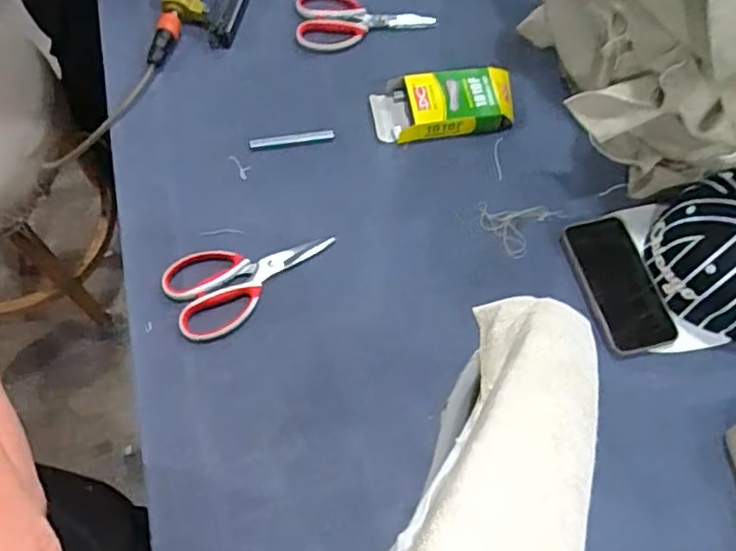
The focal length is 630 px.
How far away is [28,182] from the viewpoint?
1.001 meters

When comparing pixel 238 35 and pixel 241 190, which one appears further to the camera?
pixel 238 35

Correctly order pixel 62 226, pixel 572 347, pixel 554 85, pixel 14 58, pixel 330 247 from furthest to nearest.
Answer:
1. pixel 62 226
2. pixel 14 58
3. pixel 554 85
4. pixel 330 247
5. pixel 572 347

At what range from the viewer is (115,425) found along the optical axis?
4.552 ft

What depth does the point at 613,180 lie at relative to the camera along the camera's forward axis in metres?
0.757

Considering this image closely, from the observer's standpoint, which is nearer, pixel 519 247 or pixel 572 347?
pixel 572 347

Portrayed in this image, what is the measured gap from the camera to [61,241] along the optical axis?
5.279 feet

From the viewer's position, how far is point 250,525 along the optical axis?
1.963 ft

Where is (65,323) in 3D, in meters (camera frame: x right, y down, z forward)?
(-0.688, 0.110, 1.435)

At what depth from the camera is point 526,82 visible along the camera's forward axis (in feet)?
2.732

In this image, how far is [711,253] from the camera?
2.067 ft

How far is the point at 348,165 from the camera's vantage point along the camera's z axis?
2.533 feet

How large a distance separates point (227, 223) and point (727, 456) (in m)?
0.586

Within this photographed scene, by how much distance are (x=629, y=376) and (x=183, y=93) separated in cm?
64.2

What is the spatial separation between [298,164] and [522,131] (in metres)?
0.286

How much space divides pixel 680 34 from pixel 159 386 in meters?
0.653

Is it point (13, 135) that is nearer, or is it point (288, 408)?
point (288, 408)

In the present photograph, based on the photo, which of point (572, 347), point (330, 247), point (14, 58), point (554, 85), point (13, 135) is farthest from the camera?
point (14, 58)

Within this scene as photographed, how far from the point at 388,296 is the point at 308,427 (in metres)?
0.164

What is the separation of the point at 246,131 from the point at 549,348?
21.76 inches

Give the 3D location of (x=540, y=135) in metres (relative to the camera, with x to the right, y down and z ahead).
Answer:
(0.217, -0.176, 0.795)

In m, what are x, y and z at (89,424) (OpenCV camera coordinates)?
(-0.611, 0.326, 1.380)

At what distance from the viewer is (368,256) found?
28.15 inches
